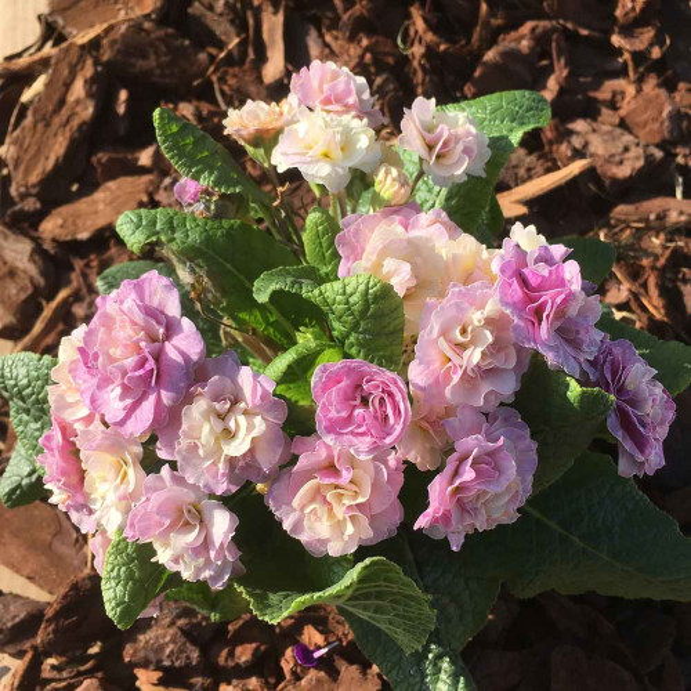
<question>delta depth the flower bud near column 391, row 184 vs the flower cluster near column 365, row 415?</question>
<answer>Something like 6 centimetres.</answer>
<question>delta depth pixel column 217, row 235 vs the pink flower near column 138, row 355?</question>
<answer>Something like 7 centimetres.</answer>
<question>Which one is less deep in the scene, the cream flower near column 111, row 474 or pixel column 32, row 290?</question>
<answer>Going with the cream flower near column 111, row 474.</answer>
